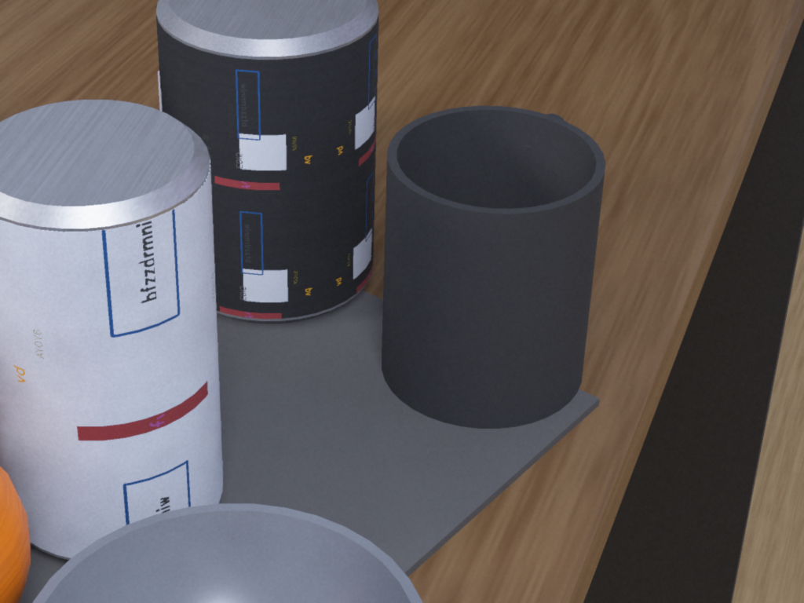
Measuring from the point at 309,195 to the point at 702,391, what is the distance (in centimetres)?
72.9

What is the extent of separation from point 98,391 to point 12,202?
5.8 cm

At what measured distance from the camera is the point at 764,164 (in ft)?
3.714

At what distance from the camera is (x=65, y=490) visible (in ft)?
1.563

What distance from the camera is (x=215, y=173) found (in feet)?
1.852

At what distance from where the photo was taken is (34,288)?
17.28 inches

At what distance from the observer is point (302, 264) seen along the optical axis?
22.97 inches

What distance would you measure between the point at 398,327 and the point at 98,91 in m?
0.257

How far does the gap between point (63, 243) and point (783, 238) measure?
805mm

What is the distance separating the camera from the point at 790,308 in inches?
81.70

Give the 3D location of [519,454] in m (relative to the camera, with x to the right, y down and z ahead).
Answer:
(0.038, 0.049, 0.544)

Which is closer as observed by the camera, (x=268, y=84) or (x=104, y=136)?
(x=104, y=136)

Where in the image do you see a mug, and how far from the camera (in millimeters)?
(489, 270), 519 millimeters

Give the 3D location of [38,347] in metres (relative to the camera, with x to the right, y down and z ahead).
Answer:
(-0.096, 0.012, 0.450)

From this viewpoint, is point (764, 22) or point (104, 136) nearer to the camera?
point (104, 136)

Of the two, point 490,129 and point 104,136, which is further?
point 490,129

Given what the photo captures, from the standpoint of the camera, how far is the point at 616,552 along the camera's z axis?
1.357 metres

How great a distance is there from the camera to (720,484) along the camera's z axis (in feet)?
4.218
